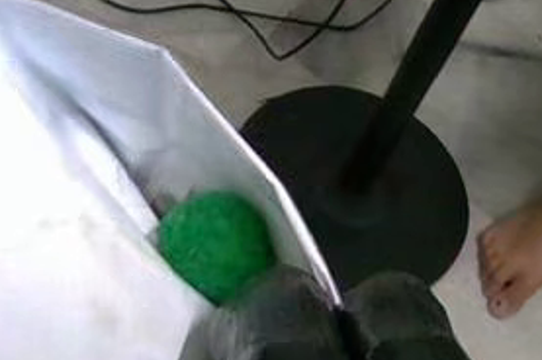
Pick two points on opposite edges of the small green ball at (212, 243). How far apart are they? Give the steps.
Actual span ≈ 1.5 cm
Endpoints: (176, 274), (256, 208)
Span in pixels = √((256 - 176)² + (274 - 208)²) = 104 px
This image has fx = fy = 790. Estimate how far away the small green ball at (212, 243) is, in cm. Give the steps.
Depth = focal length · actual span / span in pixels = 790 · 1.5 / 104 = 11.4 cm
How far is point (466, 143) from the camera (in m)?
1.028
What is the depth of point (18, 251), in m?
0.103
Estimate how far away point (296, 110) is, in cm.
95.4
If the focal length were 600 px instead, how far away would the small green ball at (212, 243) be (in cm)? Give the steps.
Depth = focal length · actual span / span in pixels = 600 · 1.5 / 104 = 8.7 cm
